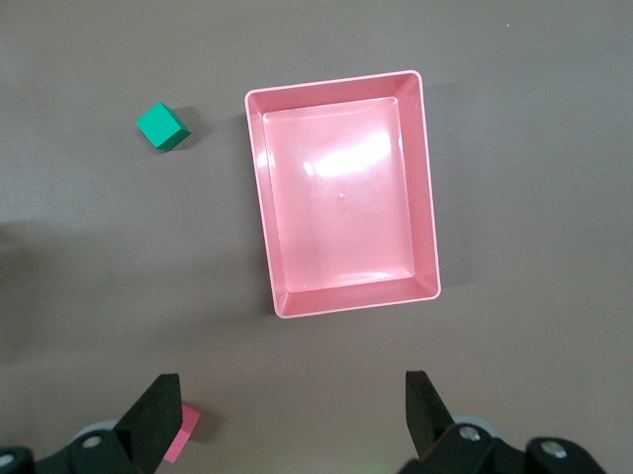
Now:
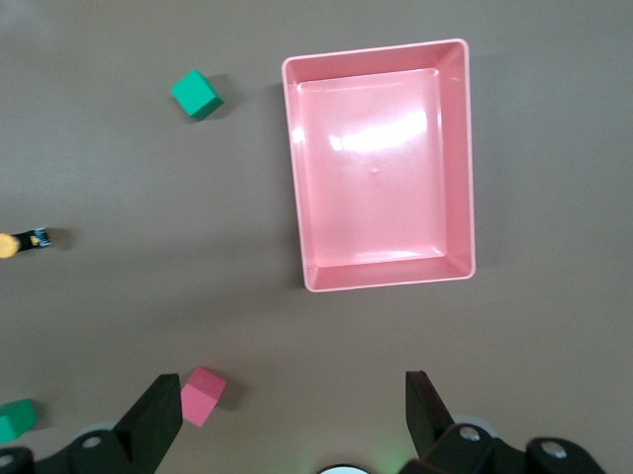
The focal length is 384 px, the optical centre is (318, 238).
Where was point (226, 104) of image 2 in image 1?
[192, 135]
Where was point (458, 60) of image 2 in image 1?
[414, 89]
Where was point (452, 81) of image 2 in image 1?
[410, 108]
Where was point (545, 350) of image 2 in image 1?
[516, 364]
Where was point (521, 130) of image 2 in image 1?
[479, 153]
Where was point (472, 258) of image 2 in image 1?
[437, 278]
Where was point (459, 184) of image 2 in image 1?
[422, 206]
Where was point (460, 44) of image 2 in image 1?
[414, 75]
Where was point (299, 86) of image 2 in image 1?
[263, 116]
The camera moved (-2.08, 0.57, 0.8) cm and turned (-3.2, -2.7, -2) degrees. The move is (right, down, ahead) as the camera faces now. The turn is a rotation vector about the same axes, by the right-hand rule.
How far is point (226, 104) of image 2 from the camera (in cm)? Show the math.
In image 1: (192, 135)
Lens distortion: small
Without the rotation = (192, 135) rotated by (3.2, 2.7, 2) degrees = (214, 109)
Parallax in x = 214 - 226 = -12 px
Pixels from centre = 214 - 318 = -104 px
Depth = (focal length · move right - pixels from centre · move ahead) / parallax = (384 · (-2.08) - (-104) · 0.8) / (-12) = (-798.72 - (-83.2)) / (-12) = -715.52 / (-12) = 59.6 cm
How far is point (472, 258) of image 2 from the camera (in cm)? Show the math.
In image 1: (437, 278)
Lens distortion: small
Without the rotation = (437, 278) rotated by (3.2, 2.7, 2) degrees = (455, 261)
Parallax in x = 455 - 472 = -17 px
Pixels from centre = 455 - 318 = 137 px
Depth = (focal length · move right - pixels from centre · move ahead) / parallax = (384 · (-2.08) - 137 · 0.8) / (-17) = (-798.72 - 109.6) / (-17) = -908.32 / (-17) = 53.4 cm
